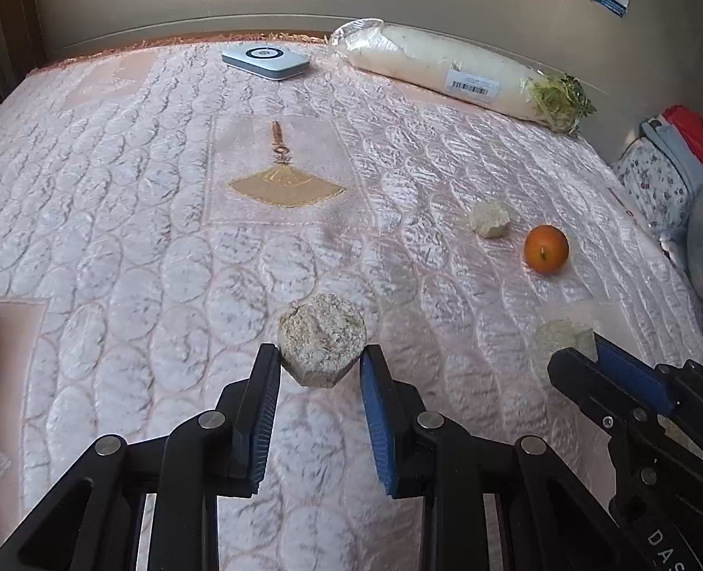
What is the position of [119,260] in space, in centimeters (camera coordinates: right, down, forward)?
(-13.1, -1.3, 16.5)

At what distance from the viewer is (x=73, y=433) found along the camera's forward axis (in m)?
0.111

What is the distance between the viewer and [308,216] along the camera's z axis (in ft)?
0.685

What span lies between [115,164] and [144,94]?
0.120m

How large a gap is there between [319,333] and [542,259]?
0.548 ft

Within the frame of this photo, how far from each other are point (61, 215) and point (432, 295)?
0.248m

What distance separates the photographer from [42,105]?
244 millimetres

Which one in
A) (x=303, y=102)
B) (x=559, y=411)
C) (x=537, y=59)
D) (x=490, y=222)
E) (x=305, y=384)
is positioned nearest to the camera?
(x=305, y=384)

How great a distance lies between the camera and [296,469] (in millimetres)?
130

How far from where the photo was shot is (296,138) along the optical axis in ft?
0.834

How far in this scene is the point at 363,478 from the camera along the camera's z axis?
0.434 feet

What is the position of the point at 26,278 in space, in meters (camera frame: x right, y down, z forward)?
(-0.197, -0.002, 0.142)

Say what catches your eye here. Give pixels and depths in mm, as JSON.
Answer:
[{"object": "flat white gadget", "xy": [265, 61], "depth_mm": 303}, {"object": "quilted bedspread", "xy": [109, 199], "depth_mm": 187}, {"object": "wrapped white radish", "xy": [452, 69], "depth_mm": 312}]

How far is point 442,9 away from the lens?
549mm

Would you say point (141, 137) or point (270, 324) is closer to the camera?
point (270, 324)

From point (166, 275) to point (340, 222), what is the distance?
0.107m

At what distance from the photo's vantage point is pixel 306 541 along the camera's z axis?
0.370 ft

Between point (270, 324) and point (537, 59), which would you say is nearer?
point (270, 324)
